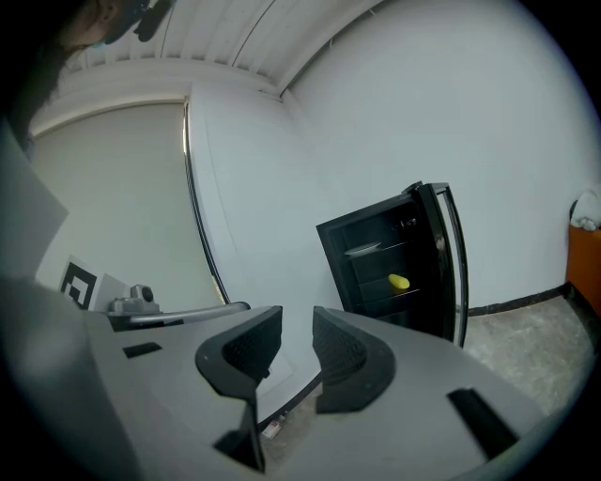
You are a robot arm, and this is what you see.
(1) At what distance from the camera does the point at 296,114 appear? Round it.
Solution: 1.26 m
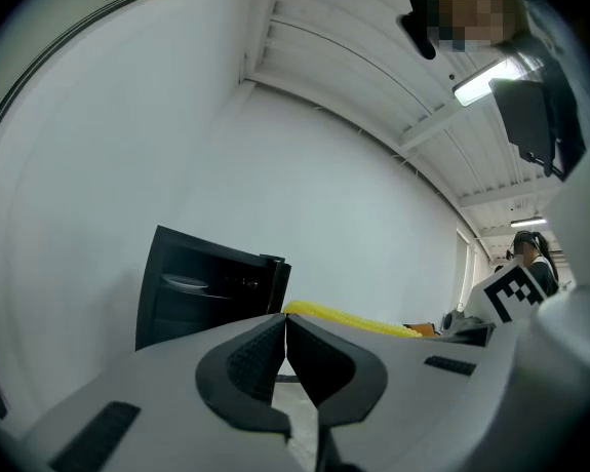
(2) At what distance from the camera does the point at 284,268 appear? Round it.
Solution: 0.50 m
